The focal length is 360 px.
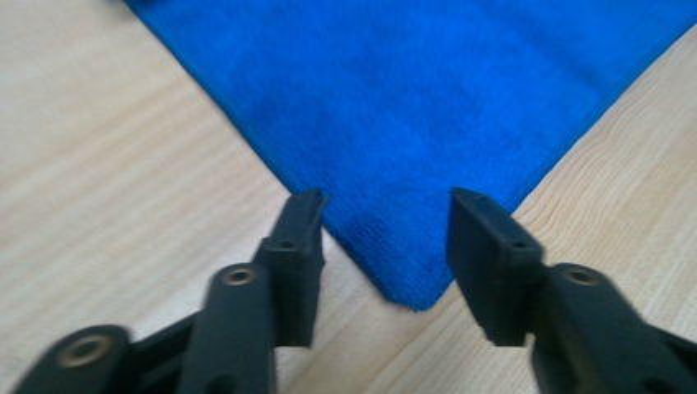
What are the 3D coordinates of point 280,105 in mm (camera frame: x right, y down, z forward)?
(-30, -40, 157)

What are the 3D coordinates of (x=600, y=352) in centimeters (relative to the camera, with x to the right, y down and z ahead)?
(3.5, 2.2, 4.9)

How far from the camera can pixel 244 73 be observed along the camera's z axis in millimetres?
163

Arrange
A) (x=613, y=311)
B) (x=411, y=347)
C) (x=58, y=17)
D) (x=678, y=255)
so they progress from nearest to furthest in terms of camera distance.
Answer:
(x=613, y=311)
(x=411, y=347)
(x=678, y=255)
(x=58, y=17)

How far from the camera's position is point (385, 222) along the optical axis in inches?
5.44

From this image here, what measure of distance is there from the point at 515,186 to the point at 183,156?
13.7 cm

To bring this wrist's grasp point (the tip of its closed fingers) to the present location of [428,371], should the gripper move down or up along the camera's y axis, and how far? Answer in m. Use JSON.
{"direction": "down", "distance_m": 0.052}

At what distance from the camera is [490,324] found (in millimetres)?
76

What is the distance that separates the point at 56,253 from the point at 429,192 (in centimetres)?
13.8

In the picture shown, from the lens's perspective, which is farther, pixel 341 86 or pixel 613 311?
pixel 341 86

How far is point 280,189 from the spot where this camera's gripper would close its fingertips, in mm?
48

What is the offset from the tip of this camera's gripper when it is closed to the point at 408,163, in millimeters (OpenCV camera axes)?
(15, -20, 37)

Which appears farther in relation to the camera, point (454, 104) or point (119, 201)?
point (454, 104)

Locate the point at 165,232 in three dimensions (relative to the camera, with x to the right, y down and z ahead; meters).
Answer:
(-0.067, 0.013, 0.130)

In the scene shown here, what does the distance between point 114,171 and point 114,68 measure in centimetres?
5.5

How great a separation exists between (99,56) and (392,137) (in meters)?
0.14

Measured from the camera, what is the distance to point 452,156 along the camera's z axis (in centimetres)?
15.2

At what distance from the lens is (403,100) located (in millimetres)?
162

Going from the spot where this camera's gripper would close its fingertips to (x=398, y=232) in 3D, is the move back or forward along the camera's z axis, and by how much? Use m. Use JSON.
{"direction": "forward", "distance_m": 0.024}

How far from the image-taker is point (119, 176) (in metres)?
0.14

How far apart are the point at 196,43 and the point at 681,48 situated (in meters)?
0.26

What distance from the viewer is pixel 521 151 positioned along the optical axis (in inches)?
6.12

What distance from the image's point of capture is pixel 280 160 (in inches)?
5.75

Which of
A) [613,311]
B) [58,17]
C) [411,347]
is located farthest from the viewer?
[58,17]

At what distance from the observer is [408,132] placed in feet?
0.51

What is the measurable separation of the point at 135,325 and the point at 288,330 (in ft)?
0.23
